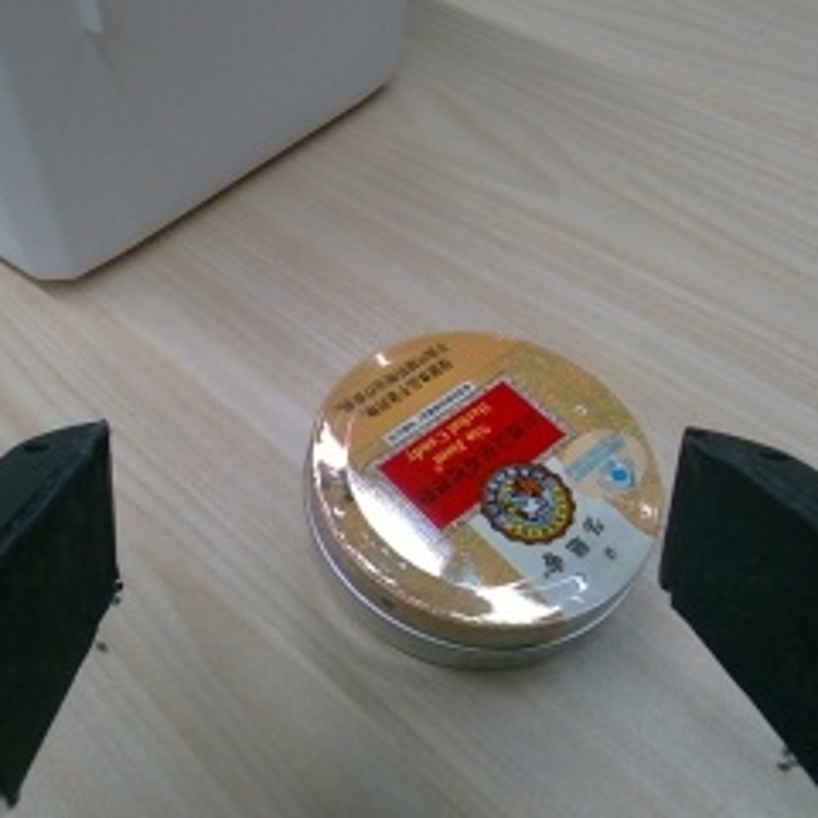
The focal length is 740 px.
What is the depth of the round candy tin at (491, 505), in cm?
15.2
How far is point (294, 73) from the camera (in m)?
0.23
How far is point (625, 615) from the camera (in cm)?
15.7
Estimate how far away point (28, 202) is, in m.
0.18
